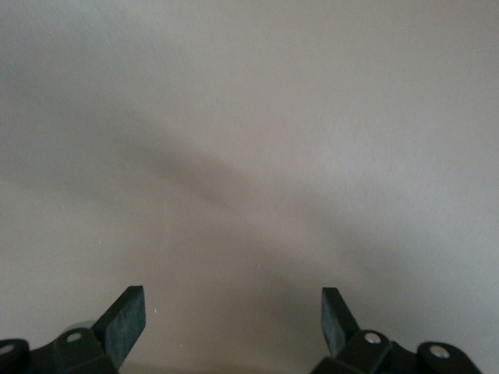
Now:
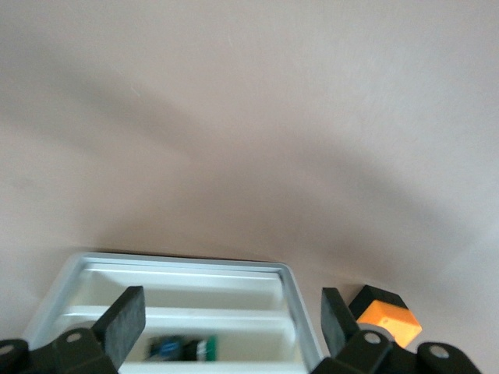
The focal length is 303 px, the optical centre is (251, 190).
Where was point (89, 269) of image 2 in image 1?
out of view
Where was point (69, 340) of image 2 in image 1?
on the gripper
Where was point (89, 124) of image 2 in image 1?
hidden
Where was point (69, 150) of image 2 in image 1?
hidden
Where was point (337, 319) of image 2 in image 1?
on the gripper
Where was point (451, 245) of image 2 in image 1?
out of view
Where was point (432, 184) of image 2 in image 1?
out of view
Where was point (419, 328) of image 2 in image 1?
out of view
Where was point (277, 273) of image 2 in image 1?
out of view
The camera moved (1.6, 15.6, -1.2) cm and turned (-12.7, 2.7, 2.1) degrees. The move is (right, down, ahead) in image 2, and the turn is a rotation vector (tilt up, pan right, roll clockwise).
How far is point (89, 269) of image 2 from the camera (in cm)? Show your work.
Same point in image 1: out of view, so can't triangulate
Estimated depth ≈ 37.4 cm
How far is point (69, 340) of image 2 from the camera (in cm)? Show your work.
Same point in image 1: it moves with the camera, so can't triangulate
Estimated depth ≈ 10.2 cm
